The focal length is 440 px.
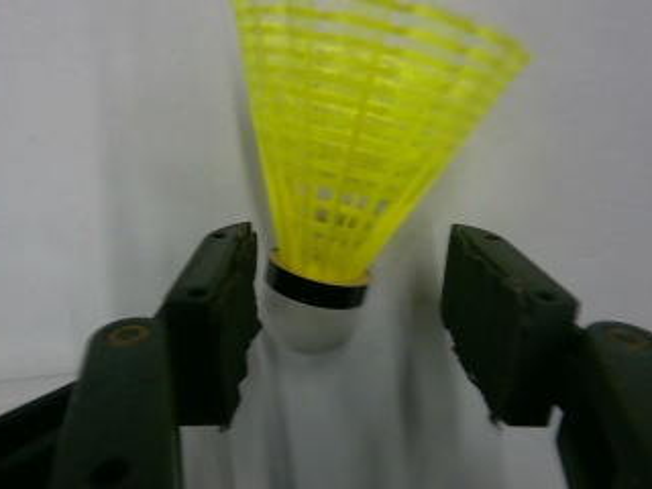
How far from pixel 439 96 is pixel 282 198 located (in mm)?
39

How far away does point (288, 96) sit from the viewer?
0.087 m

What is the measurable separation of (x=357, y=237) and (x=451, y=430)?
6.6cm

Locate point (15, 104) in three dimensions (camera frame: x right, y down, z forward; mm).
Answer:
(-105, -47, 145)

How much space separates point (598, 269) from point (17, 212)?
18.0 cm

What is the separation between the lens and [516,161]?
12.6 centimetres

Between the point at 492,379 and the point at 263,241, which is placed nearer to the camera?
the point at 492,379

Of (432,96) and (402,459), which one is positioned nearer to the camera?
(432,96)

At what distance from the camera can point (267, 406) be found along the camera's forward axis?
0.431 ft

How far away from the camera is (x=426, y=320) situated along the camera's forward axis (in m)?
0.127

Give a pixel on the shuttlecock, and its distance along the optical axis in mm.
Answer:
(357, 170), 92 mm

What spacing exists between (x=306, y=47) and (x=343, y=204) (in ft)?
0.106

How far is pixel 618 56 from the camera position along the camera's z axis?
12.4 cm

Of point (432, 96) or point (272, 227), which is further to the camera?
point (272, 227)

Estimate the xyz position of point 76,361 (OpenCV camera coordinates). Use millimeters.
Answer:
(-80, 38, 139)

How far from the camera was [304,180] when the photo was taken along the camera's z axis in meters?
0.095

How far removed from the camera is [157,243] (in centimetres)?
13.7

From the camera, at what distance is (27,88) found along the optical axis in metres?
0.144
